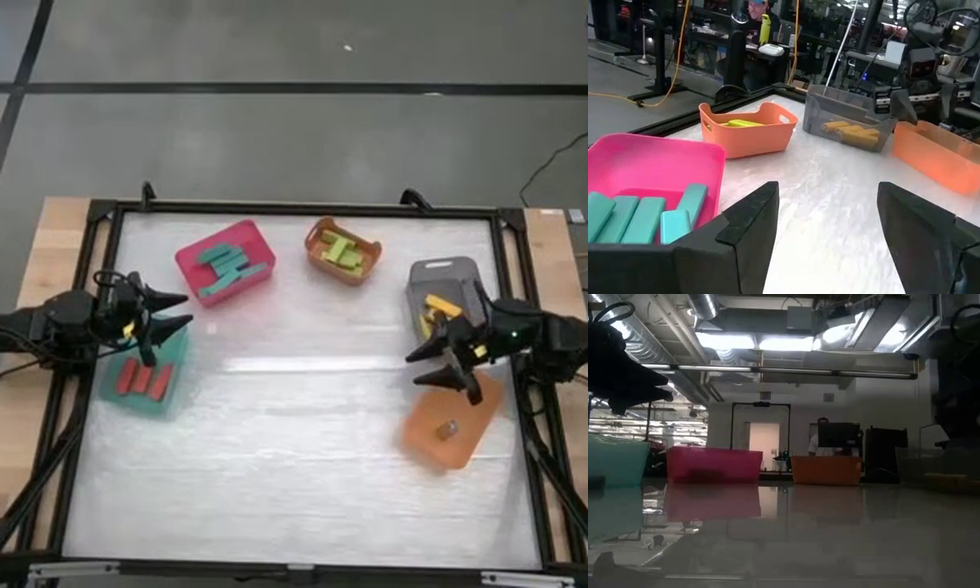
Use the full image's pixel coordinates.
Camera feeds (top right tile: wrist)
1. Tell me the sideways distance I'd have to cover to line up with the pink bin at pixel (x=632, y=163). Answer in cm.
About 19.8cm left, I think.
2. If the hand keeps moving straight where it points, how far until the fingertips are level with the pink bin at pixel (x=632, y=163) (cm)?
Close to 17.6cm.
